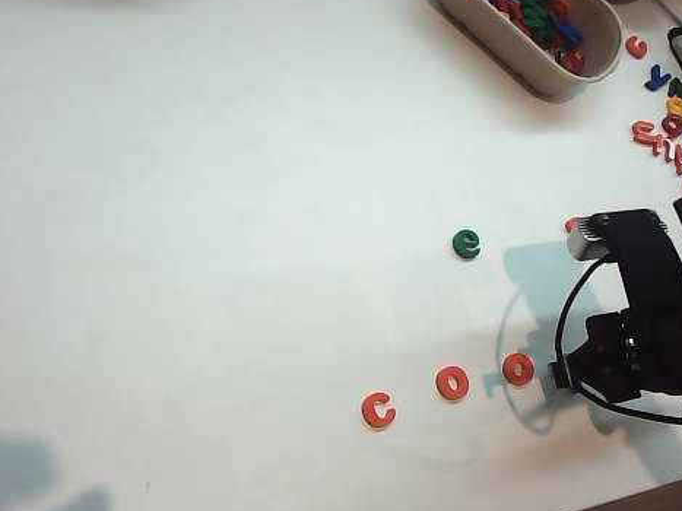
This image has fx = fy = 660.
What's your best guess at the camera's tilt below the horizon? 62°
